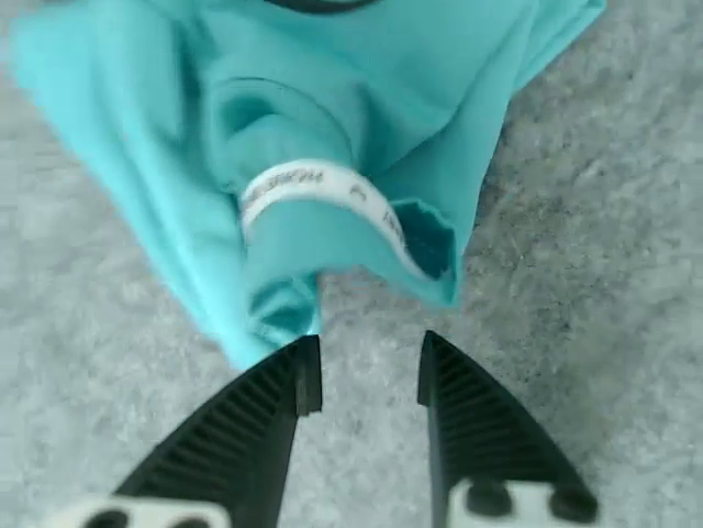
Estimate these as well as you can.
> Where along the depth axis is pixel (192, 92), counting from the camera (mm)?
I'd estimate 168 millimetres.
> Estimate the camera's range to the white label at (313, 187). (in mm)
129 millimetres or so.
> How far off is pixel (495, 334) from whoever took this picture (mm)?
Roughly 196 millimetres from the viewpoint.
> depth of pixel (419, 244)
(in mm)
It's 167 millimetres away.
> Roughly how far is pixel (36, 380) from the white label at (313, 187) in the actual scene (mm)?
Around 158 millimetres, point to point.
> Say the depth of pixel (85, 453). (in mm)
Maybe 219 millimetres.
